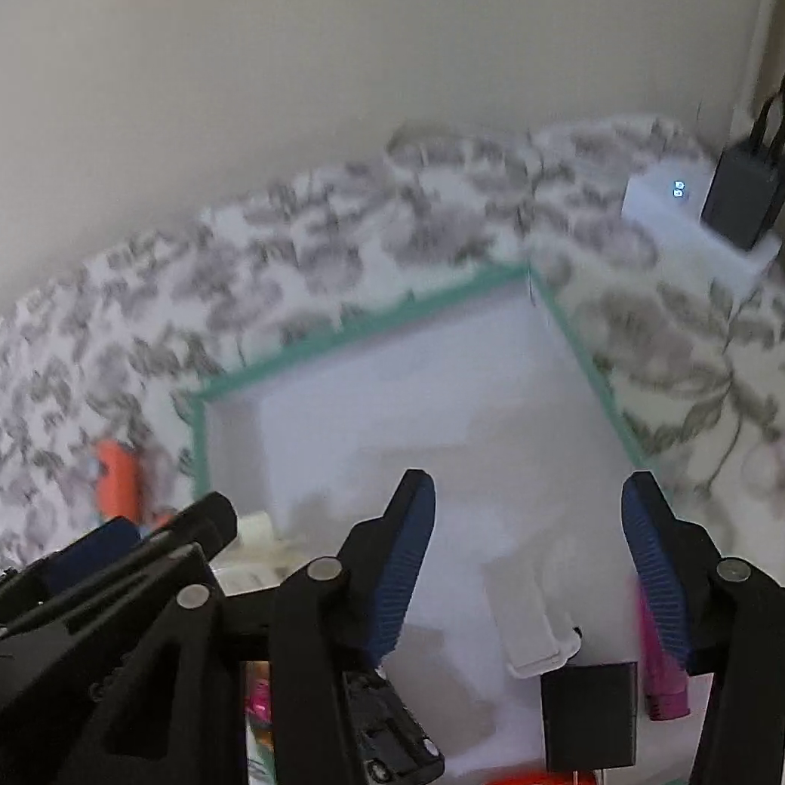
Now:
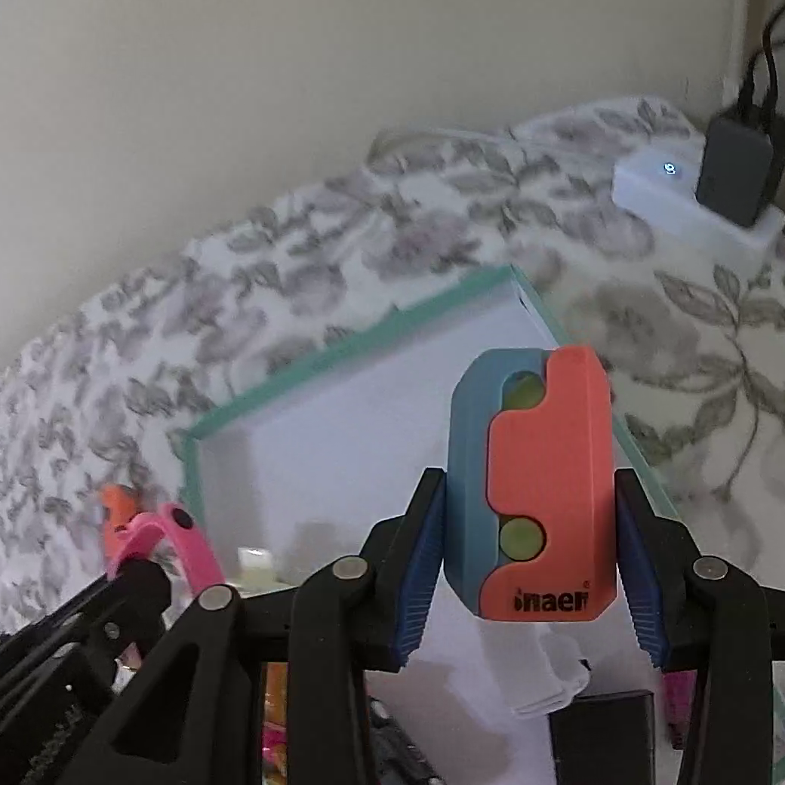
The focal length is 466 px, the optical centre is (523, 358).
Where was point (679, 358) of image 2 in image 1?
[673, 364]
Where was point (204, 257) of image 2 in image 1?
[219, 225]
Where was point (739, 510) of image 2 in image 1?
[718, 506]
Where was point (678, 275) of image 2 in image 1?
[677, 288]
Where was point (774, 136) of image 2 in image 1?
[780, 170]
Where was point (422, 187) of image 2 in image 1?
[442, 181]
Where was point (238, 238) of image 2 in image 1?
[255, 211]
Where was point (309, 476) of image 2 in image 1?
[317, 445]
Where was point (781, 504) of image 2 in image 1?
[756, 503]
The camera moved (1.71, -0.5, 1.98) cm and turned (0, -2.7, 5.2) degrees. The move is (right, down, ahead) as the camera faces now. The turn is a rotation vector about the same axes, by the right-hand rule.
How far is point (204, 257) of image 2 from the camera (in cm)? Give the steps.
In image 1: (219, 225)
Lens distortion: too large to triangulate
Depth by eye ≈ 35.9 cm
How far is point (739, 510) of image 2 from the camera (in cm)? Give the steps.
In image 1: (718, 506)
Lens distortion: too large to triangulate
Depth by eye ≈ 20.1 cm
